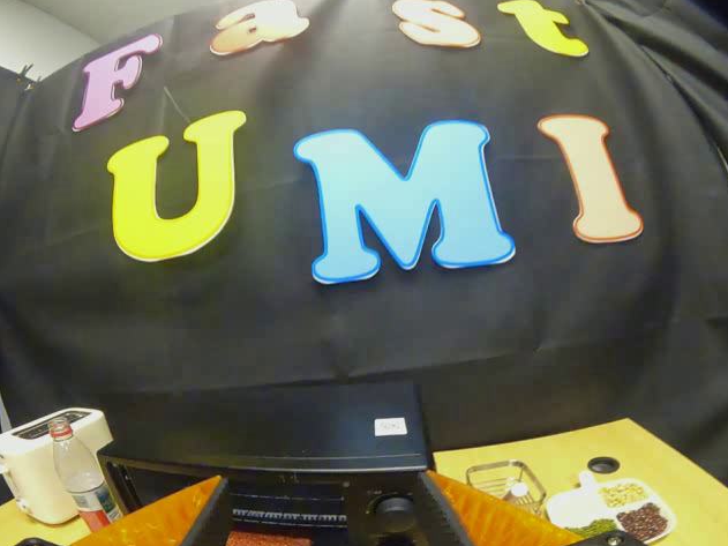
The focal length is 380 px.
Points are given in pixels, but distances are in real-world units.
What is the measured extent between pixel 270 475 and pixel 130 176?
0.70 m

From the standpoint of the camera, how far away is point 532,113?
2.021 feet

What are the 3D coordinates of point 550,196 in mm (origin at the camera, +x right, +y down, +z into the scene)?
(337, -165, 597)

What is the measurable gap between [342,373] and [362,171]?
392mm

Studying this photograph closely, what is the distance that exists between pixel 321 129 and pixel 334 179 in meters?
0.12

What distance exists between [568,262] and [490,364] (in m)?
0.24

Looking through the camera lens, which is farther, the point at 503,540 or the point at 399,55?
the point at 399,55

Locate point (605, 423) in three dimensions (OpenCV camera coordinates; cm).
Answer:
(48.0, 29.4, 54.7)

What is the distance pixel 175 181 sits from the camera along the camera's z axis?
2.105 ft

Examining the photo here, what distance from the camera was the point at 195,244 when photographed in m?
0.62

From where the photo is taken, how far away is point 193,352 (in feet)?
2.02

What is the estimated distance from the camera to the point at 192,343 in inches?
24.29

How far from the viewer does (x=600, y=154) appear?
59.6cm

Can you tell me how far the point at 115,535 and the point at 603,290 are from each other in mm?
724

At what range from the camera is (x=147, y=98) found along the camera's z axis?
665 mm

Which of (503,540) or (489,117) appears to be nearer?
(503,540)

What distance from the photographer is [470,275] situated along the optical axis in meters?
0.59

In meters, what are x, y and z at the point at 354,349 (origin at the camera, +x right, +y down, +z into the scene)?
(-0.014, 0.142, 0.601)

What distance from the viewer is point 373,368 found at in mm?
595

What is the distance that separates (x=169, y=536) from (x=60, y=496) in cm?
52.0
